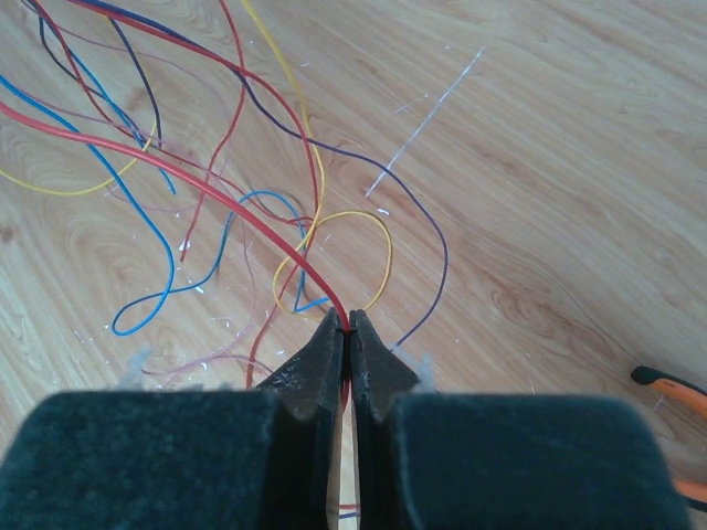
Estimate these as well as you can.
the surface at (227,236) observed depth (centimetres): 33.9
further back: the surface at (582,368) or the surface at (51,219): surface at (51,219)
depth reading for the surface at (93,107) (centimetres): 41.0
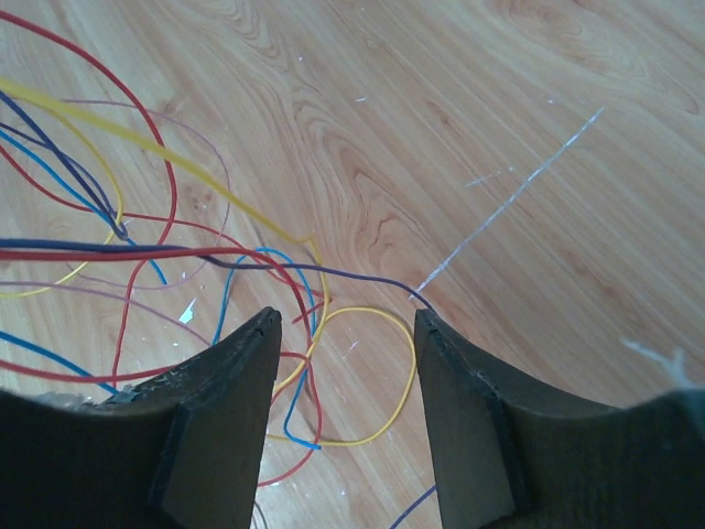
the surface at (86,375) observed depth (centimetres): 29.1
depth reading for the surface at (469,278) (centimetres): 25.3
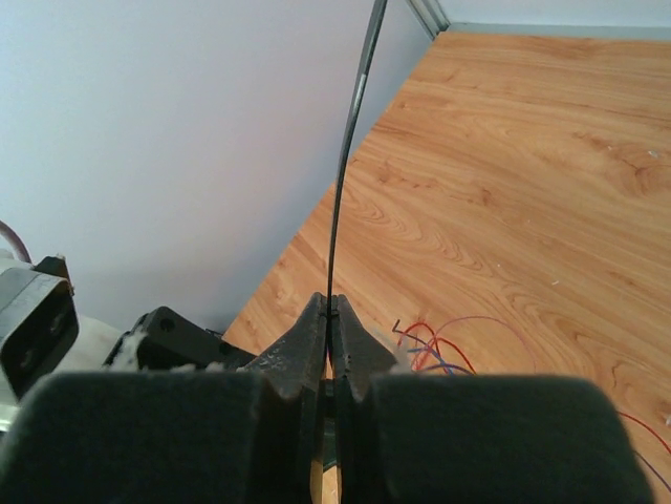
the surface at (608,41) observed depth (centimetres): 49.3
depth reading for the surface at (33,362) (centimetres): 16.2
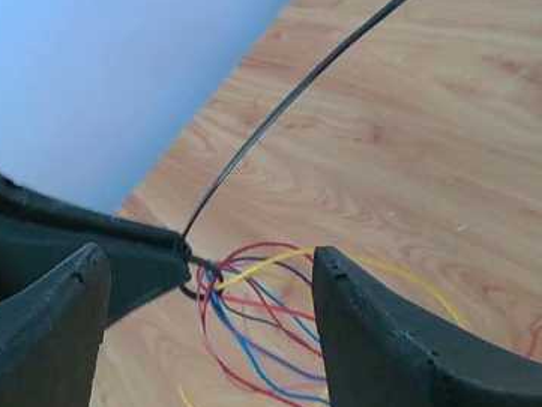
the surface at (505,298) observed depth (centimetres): 43.0
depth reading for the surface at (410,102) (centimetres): 58.3
